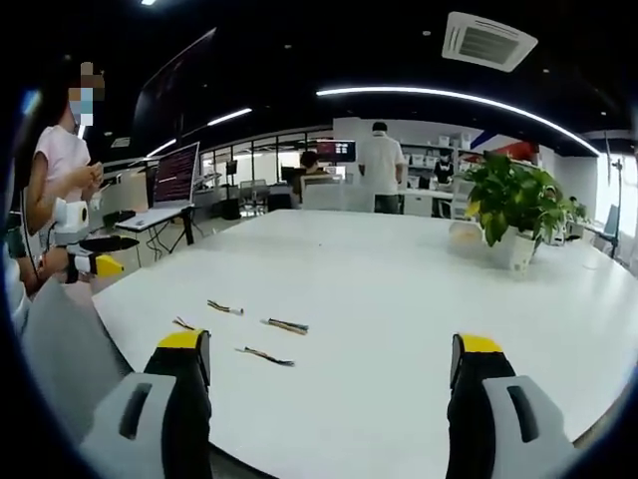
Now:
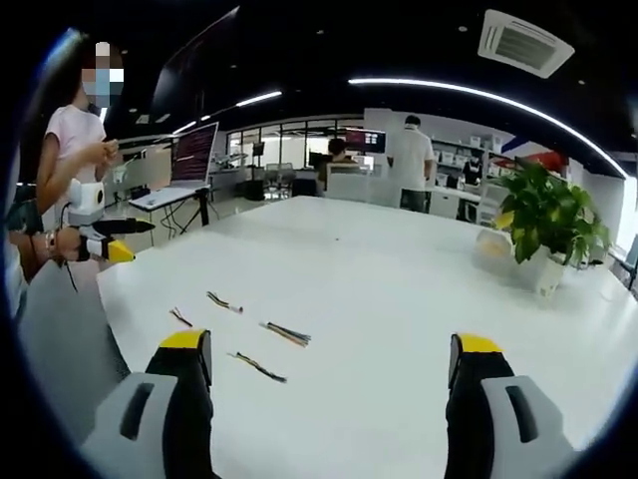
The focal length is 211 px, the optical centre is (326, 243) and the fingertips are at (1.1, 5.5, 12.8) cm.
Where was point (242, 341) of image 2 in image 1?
[246, 338]
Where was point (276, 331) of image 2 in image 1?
[277, 325]
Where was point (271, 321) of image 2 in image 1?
[272, 318]
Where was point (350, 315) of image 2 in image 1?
[341, 306]
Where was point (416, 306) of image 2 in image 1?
[399, 294]
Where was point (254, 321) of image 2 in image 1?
[255, 320]
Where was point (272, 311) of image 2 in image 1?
[270, 310]
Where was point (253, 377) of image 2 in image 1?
[262, 366]
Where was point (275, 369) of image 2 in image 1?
[283, 356]
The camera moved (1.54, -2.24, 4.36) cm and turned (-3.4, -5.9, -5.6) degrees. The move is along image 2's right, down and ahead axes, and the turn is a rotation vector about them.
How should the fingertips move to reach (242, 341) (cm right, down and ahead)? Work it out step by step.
Same point in image 1: (246, 338)
Lens distortion: too large to triangulate
Estimated depth ≈ 25.5 cm
Right of the camera ≈ -11.7 cm
Down from the camera ≈ 13.8 cm
From the fingertips = (right, down, depth) - fingertips = (-11.7, 13.8, 25.5) - (1.1, 5.5, 12.8) = (-12.8, 8.3, 12.7) cm
Is that point where the fingertips would close? no
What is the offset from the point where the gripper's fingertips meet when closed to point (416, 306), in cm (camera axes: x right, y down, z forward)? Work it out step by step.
Same point in image 1: (399, 294)
Lens distortion: too large to triangulate
Estimated depth ≈ 34.0 cm
Right of the camera ≈ 15.9 cm
Down from the camera ≈ 11.3 cm
From the fingertips = (right, down, depth) - fingertips = (15.9, 11.3, 34.0) - (1.1, 5.5, 12.8) = (14.8, 5.8, 21.2) cm
Is that point where the fingertips would close? no
